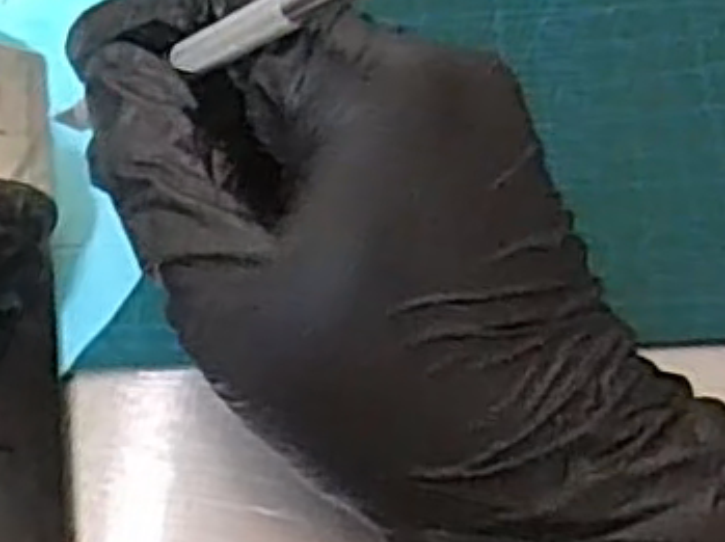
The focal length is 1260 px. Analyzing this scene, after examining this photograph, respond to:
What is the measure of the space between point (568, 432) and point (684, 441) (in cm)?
2.1

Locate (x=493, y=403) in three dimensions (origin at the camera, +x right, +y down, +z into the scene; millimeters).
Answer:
(22, 22, 214)

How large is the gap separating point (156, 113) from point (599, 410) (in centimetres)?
9.9

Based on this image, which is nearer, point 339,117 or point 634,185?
point 339,117

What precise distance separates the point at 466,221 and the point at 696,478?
5.7cm

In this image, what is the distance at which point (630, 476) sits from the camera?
8.39 inches

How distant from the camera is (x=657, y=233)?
0.299 m

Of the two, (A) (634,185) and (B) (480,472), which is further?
(A) (634,185)

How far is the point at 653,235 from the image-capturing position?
0.979ft

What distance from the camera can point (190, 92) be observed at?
24.6 centimetres

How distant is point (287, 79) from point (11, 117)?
4.11 inches

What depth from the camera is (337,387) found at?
0.712ft

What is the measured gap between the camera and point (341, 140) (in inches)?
8.54

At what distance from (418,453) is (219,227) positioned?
0.174 ft

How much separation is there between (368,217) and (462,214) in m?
0.016

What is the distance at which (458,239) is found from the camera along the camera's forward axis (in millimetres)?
217

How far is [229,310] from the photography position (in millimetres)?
224

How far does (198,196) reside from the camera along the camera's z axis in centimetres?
23.1

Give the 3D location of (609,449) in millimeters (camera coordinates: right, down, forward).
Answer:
(42, 30, 216)

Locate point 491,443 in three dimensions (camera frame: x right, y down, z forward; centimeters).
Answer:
(2.2, 2.9, 21.4)
